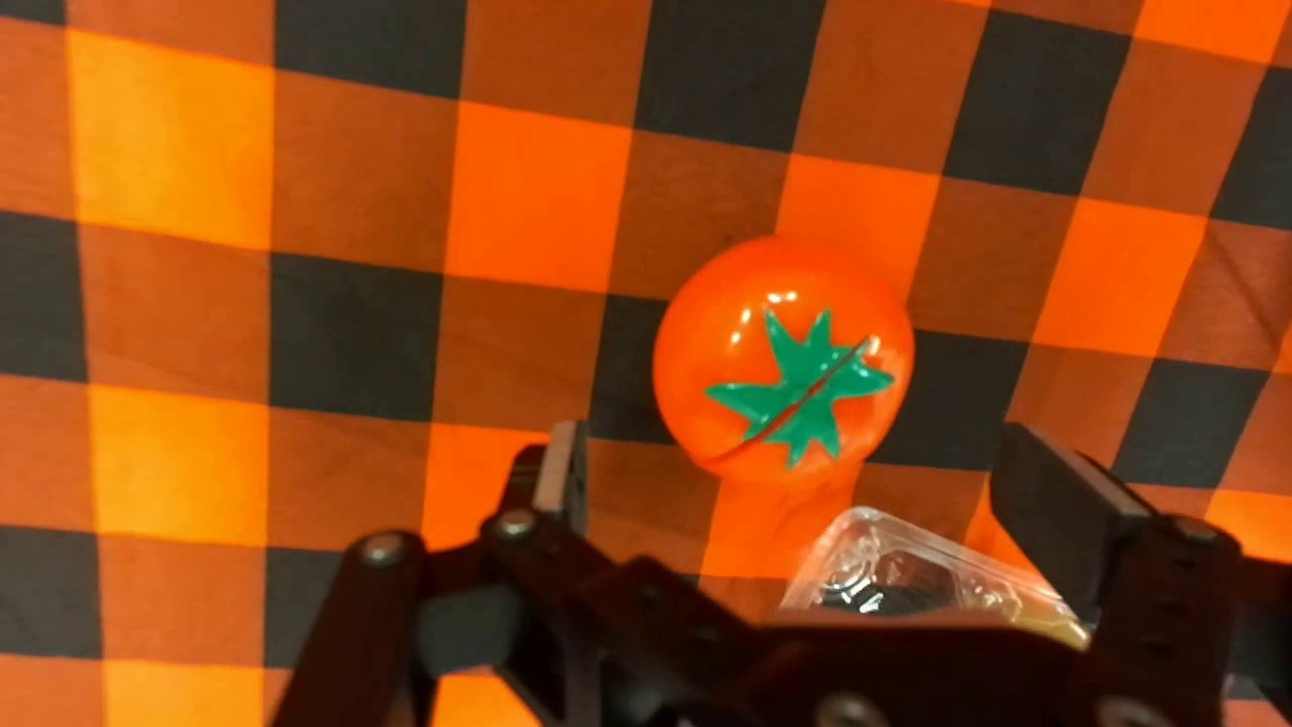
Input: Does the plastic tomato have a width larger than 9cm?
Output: no
